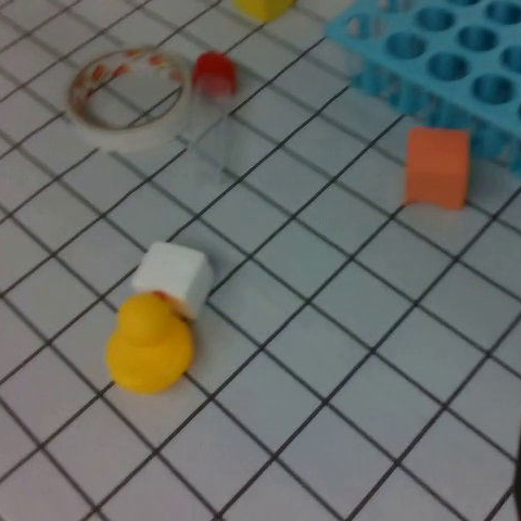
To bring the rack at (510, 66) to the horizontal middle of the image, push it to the left.
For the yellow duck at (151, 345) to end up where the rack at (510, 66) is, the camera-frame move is 8.8 inches right, 7.0 inches up and 3.6 inches forward.
